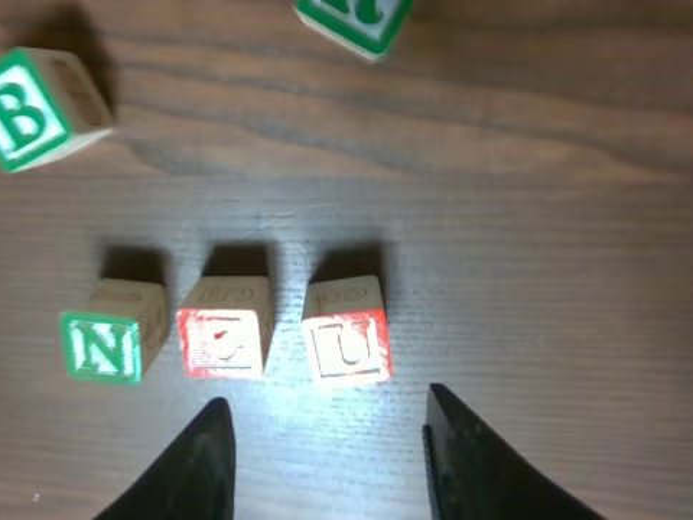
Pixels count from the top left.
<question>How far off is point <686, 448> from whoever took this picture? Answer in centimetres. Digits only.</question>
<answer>22.8</answer>
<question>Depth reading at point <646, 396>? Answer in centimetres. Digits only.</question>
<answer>21.7</answer>
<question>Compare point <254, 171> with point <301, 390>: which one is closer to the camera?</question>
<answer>point <254, 171></answer>
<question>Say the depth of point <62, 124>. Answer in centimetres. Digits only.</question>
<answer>14.2</answer>
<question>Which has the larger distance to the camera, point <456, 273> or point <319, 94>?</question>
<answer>point <456, 273></answer>
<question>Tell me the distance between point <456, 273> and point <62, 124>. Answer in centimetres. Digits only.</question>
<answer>15.3</answer>
